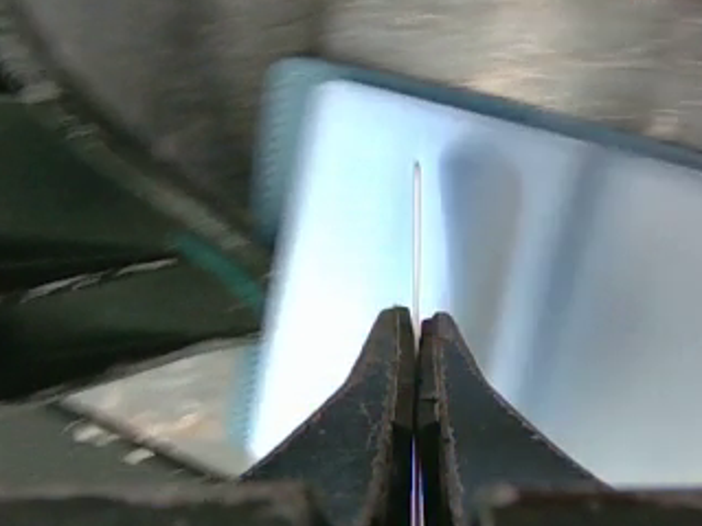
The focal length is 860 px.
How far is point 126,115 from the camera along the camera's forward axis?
0.24 metres

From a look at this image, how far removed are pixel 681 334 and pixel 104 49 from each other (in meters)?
0.16

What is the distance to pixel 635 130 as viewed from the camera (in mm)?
178

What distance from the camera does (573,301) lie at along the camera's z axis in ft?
0.60

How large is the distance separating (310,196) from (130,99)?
0.07m

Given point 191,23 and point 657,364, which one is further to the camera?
point 191,23

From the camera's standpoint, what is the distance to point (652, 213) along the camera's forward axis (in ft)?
0.59

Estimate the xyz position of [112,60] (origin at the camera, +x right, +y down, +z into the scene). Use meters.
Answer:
(-0.063, -0.054, 0.234)

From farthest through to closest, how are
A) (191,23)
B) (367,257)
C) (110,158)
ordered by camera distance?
(191,23) → (367,257) → (110,158)

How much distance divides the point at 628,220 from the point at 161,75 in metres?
0.13

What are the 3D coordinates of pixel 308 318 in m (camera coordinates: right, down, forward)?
(-0.010, 0.013, 0.205)

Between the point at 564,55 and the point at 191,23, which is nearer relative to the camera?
the point at 564,55

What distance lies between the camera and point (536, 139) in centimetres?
17.8

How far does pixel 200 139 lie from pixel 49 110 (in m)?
0.07

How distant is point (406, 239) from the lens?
19.0cm

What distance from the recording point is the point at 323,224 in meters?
0.20

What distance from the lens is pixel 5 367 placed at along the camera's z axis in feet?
0.59

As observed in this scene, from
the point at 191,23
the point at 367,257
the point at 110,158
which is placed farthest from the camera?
the point at 191,23

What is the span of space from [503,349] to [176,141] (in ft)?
0.34

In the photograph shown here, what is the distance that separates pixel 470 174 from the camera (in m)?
0.18

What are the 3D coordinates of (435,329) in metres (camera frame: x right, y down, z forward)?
(0.013, 0.010, 0.134)

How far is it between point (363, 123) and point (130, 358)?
72mm
